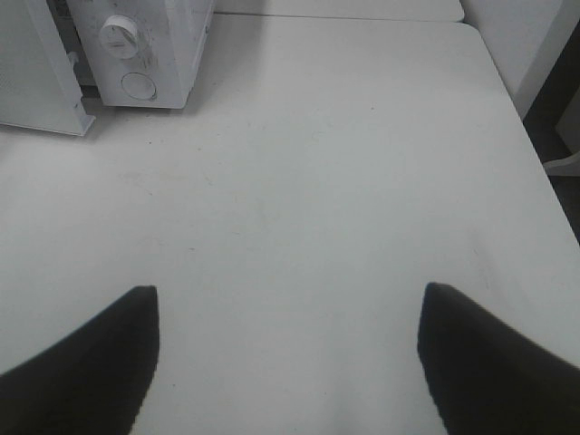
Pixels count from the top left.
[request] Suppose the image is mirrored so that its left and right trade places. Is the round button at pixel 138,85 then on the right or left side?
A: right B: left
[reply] A
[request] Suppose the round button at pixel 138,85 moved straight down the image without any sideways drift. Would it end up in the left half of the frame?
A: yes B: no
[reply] A
